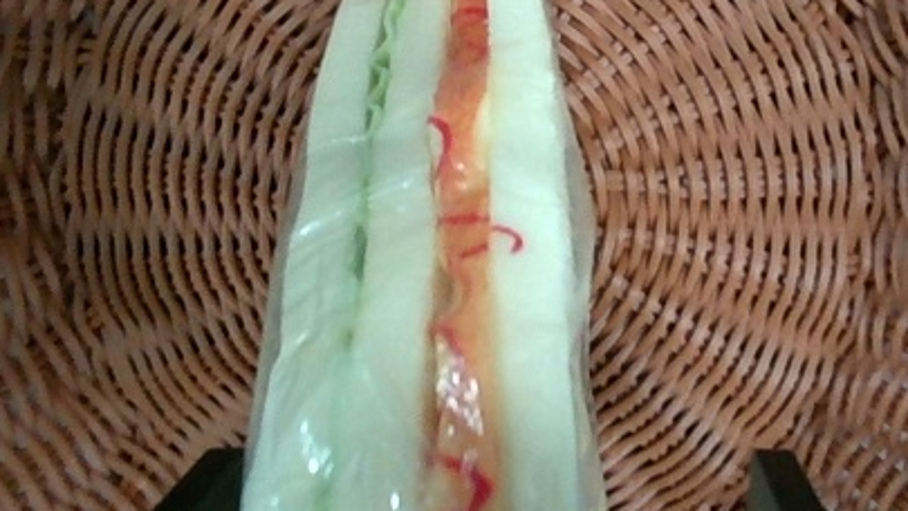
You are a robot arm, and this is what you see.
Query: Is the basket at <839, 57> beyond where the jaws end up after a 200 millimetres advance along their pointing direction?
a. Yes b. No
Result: b.
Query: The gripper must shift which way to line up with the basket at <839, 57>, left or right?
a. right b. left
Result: a.
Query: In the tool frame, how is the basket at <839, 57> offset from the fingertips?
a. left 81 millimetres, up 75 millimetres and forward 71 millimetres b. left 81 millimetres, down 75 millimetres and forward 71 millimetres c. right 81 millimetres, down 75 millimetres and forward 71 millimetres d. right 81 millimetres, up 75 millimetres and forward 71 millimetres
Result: d.
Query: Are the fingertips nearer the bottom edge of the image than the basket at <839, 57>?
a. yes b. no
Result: a.
